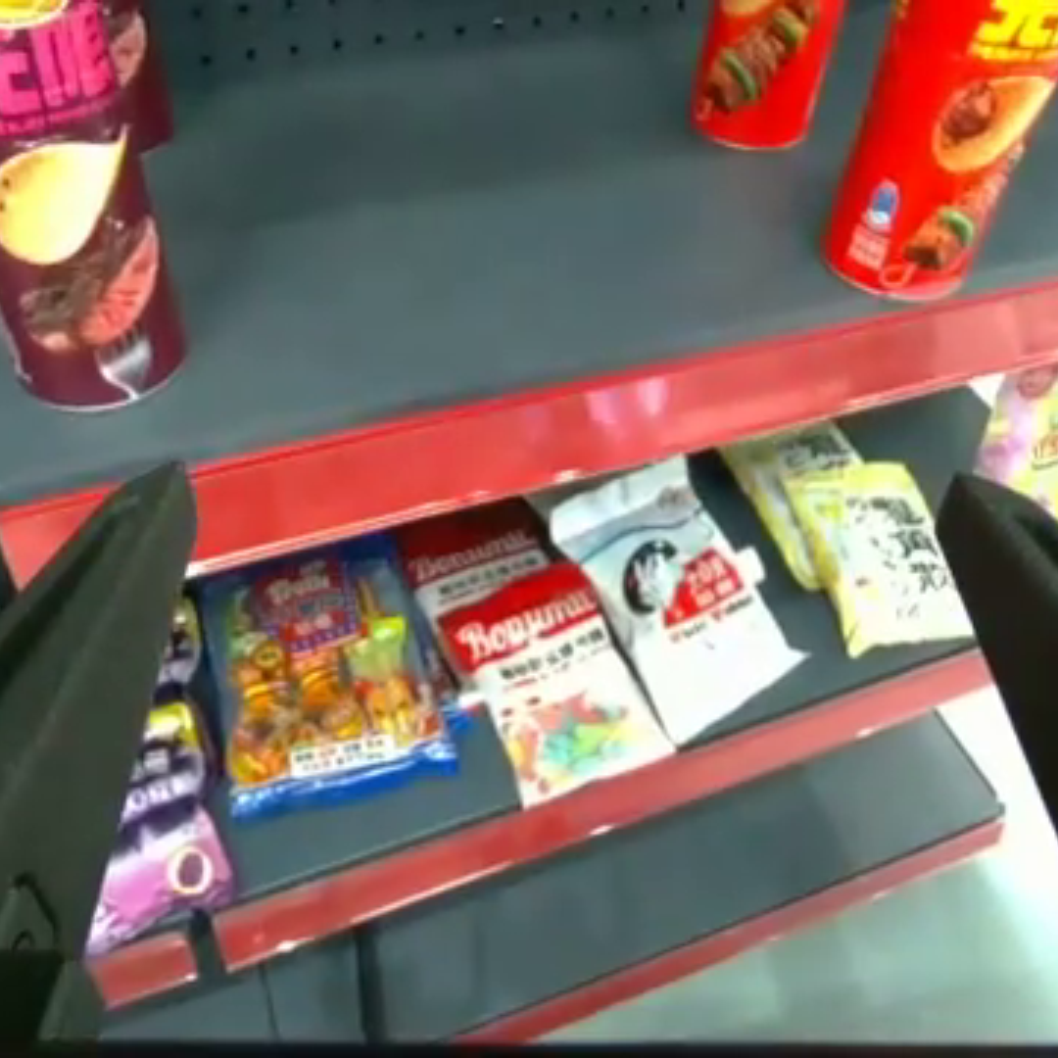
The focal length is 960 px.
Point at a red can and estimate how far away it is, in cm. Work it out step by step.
Location: (977, 57)
Edge pixels: (873, 94), (1016, 162)
Size in the image = sqrt((1016 - 873)**2 + (162 - 94)**2) = 158 px
Actual size ~ 6.2 cm
Distance from the camera = focal length * actual size / size in the image = 960 * 6.2 / 158 = 37.7 cm
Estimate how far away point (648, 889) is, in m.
1.08
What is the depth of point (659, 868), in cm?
109.2
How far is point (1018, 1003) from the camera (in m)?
1.19
